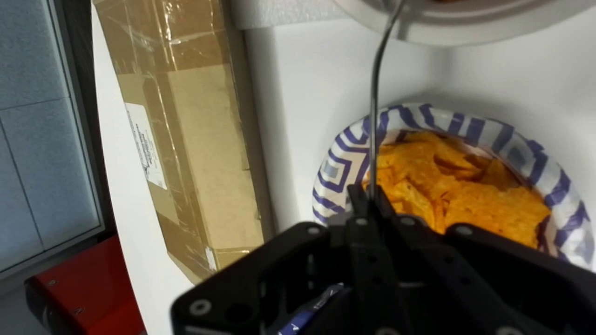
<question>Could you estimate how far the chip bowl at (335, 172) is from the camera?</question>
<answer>0.23 m</answer>
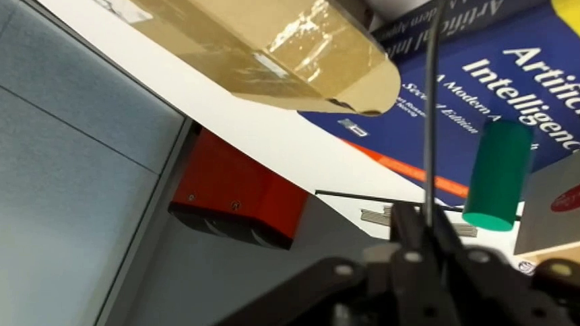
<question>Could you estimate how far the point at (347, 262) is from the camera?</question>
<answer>0.12 m</answer>
